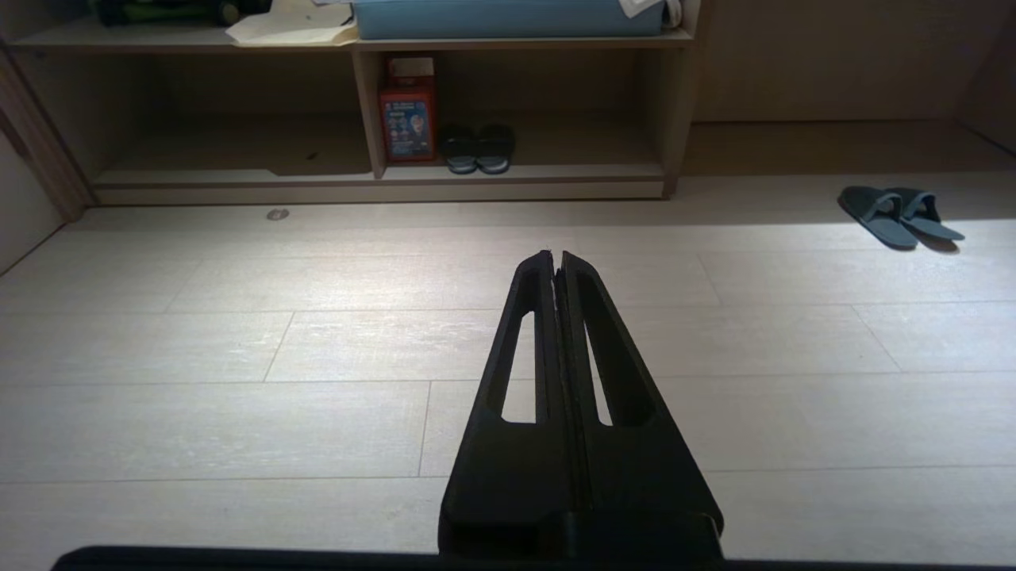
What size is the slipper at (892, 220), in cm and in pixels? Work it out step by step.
Real size ≈ 22.4 cm
Edge pixels: (853, 186), (917, 242)
Size in the image = √((917 − 853)² + (242 − 186)²) = 85 px
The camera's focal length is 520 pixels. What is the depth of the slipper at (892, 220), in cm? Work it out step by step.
Depth = focal length × real size ÷ size in the image = 520 × 22.4 ÷ 85 = 137.0 cm
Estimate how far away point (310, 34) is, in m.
1.189
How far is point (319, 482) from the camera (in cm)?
81.2
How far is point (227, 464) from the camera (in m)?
0.838
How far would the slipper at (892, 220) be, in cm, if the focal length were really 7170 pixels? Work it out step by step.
Depth = focal length × real size ÷ size in the image = 7170 × 22.4 ÷ 85 = 1889.5 cm
